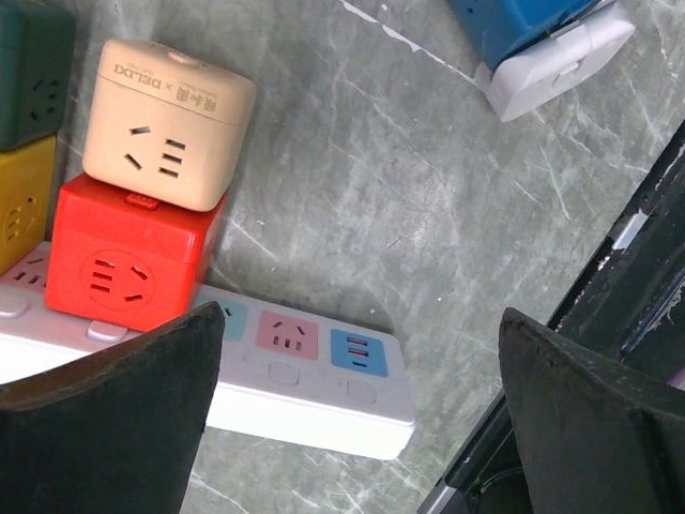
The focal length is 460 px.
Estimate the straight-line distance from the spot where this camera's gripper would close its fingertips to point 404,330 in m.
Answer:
0.164

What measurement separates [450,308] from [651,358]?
0.165 metres

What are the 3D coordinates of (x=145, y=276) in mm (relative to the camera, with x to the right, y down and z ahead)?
(-87, 9, 212)

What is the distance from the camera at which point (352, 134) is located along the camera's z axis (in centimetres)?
25.9

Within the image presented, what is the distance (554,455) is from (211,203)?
171mm

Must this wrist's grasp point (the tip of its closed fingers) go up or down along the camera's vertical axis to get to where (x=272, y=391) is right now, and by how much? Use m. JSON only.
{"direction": "down", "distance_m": 0.045}

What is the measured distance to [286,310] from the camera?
28.3 centimetres

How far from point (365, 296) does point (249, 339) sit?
8.1 cm

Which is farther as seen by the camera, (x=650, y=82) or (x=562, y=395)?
(x=650, y=82)

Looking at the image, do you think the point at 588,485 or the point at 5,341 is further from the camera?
the point at 5,341

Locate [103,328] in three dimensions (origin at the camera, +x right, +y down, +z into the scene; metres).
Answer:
(-0.108, 0.032, 0.218)

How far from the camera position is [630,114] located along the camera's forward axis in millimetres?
265

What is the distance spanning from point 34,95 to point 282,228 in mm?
129

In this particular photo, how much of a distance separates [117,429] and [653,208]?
322mm

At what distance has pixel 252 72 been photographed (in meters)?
0.244

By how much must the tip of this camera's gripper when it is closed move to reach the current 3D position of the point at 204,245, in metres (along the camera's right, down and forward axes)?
(-0.069, -0.024, 0.068)

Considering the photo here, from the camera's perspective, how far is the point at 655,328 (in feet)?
1.029

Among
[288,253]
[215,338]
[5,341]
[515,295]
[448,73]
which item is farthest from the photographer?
[515,295]

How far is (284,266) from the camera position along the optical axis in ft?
0.930

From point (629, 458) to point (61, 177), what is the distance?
28.0cm

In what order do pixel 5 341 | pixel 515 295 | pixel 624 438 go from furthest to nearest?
pixel 515 295 > pixel 5 341 > pixel 624 438

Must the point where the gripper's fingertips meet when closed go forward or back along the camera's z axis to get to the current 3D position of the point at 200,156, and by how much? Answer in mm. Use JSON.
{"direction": "forward", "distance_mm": 52}

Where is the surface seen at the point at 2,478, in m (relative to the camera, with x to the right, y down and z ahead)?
(-0.046, 0.030, 0.065)

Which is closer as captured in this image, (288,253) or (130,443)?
(130,443)

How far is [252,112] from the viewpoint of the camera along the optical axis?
231mm

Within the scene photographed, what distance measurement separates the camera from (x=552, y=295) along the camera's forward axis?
306 mm

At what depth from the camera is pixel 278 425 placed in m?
0.228
